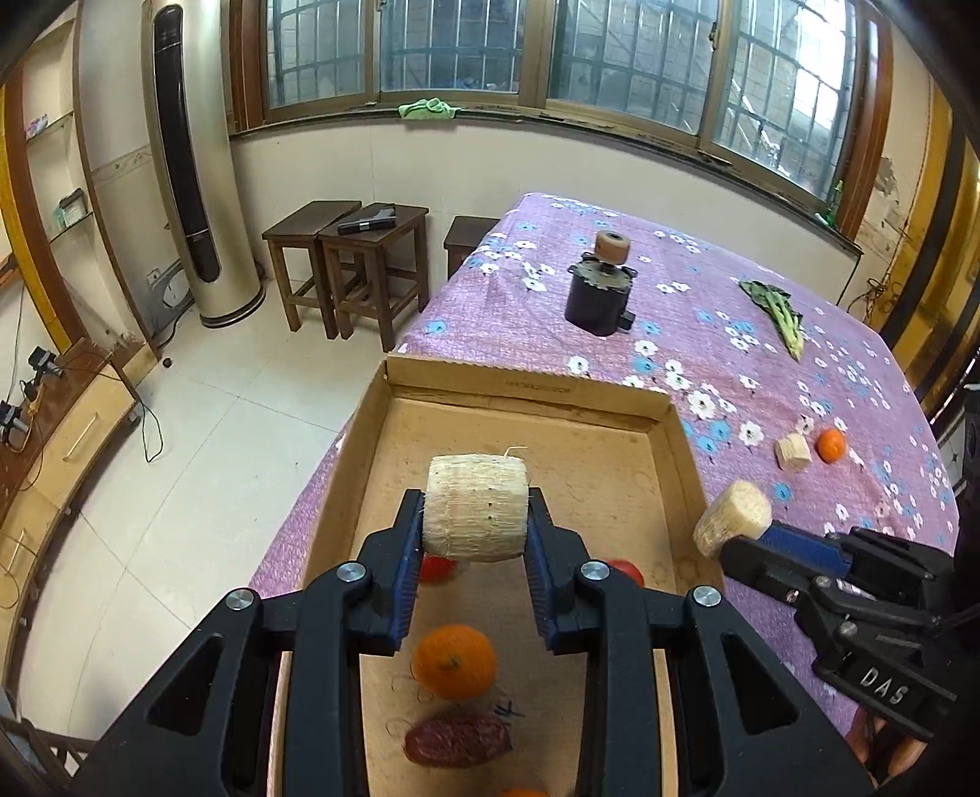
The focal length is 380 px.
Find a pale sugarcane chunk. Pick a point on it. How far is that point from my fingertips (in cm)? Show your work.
Where the fingertips would meet: at (470, 501), depth: about 13.1 cm
Pale sugarcane chunk: at (476, 507), depth: about 10.2 cm
Forward = object depth - fingertip depth = 10.2 - 13.1 = -2.9 cm
Right of the fingertips: about 0.2 cm
Down from the fingertips: about -0.6 cm
Total distance = sqrt(forward^2 + right^2 + down^2) = sqrt((-2.9)^2 + 0.2^2 + (-0.6)^2) = 3.0 cm
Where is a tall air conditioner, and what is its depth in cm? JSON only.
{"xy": [196, 166], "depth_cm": 97.4}
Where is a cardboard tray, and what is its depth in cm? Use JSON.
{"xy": [526, 387], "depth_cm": 24.3}
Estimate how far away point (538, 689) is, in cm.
14.3
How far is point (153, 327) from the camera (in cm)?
136.6
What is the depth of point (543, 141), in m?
1.024
